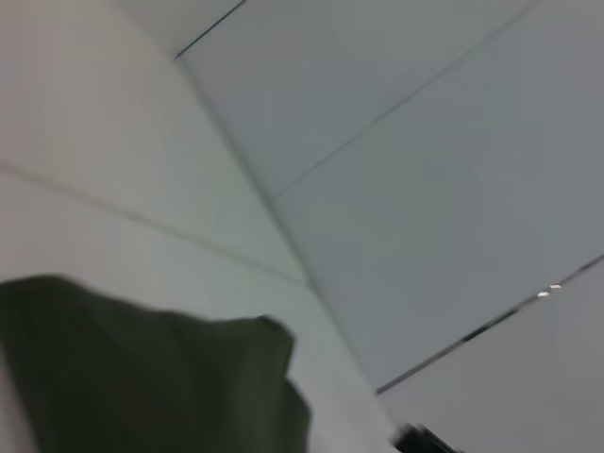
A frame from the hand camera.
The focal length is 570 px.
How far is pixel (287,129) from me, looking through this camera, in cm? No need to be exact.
About 100 centimeters from the camera.
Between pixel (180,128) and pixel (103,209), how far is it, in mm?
About 423 millimeters, straight-line.
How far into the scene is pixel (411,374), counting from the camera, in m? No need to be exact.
About 0.83 meters from the camera.
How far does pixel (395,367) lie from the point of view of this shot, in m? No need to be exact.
0.84 meters.
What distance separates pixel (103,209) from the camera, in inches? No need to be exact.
Around 20 inches.
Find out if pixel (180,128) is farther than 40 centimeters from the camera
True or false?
True.
